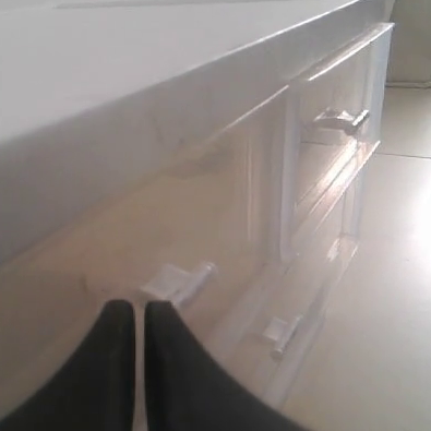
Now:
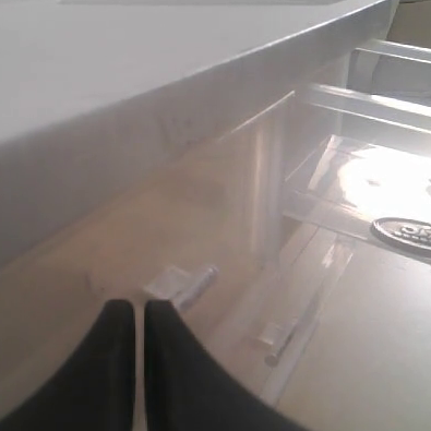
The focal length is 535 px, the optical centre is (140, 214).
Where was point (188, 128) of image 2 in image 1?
[181, 126]
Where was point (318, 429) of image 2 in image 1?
[327, 424]
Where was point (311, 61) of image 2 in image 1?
[306, 55]
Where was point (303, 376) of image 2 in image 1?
[311, 372]
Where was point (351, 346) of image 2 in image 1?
[359, 340]
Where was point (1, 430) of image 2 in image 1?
on the gripper
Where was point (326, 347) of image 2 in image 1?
[333, 342]
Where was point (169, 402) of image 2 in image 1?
on the gripper
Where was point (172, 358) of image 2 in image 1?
on the gripper
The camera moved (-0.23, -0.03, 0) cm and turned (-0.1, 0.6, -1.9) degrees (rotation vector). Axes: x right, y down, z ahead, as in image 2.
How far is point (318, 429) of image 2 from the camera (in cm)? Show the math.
Match in image 1: (327, 424)
Lens distortion: small
Without the rotation = (327, 424) rotated by (0.1, -0.6, 1.9) degrees = (314, 428)
Shift in x = 314 - 318 = -4 px, too small to triangulate
Estimated depth ~ 33.0 cm
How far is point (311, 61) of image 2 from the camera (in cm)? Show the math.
Match in image 1: (306, 55)
Lens distortion: small
Without the rotation = (306, 55) rotated by (0.1, -0.6, 1.9) degrees = (305, 60)
Shift in x = 305 - 311 = -6 px, too small to triangulate
Estimated depth ~ 21.2 cm
